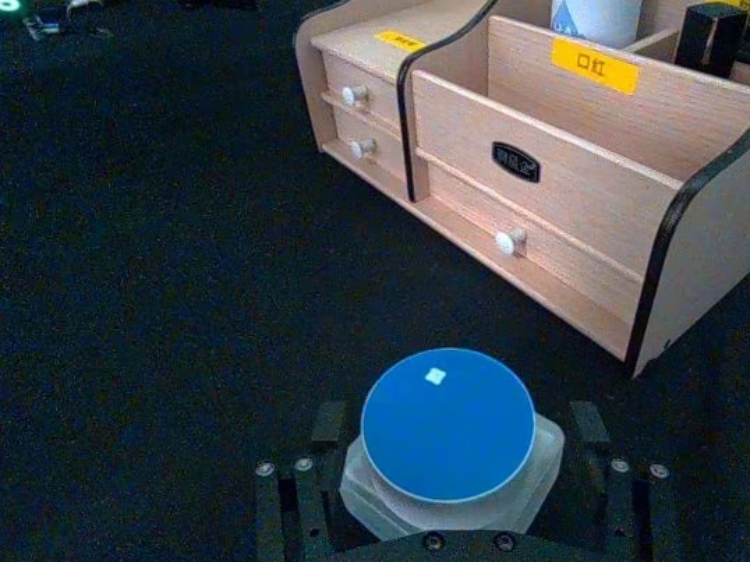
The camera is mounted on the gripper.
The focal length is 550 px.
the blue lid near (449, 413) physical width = 52 mm
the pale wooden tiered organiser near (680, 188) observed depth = 186 mm
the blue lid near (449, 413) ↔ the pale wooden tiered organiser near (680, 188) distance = 108 mm
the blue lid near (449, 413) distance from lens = 168 mm
